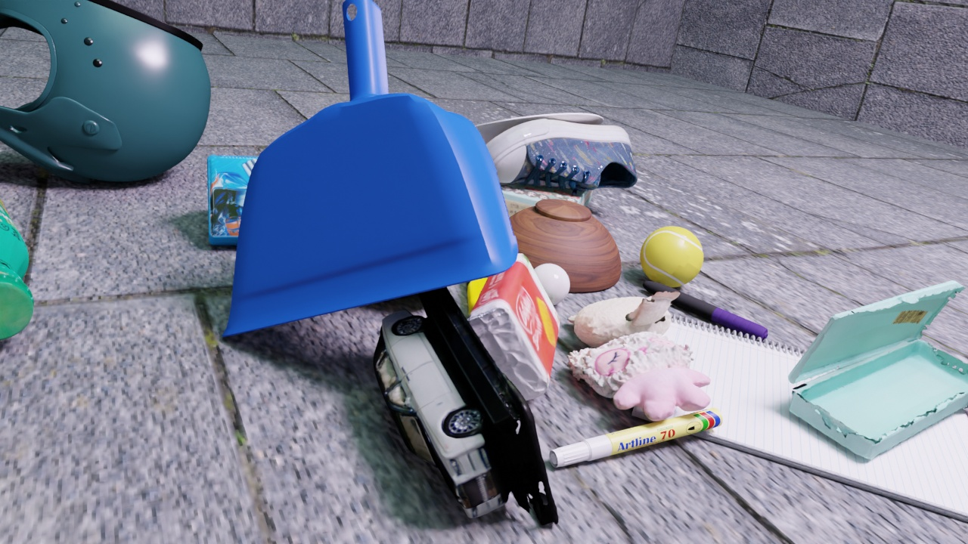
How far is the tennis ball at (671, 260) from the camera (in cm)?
73.8
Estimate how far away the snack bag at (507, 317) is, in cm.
53.4
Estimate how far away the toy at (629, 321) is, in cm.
58.6
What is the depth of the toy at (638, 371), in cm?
50.8
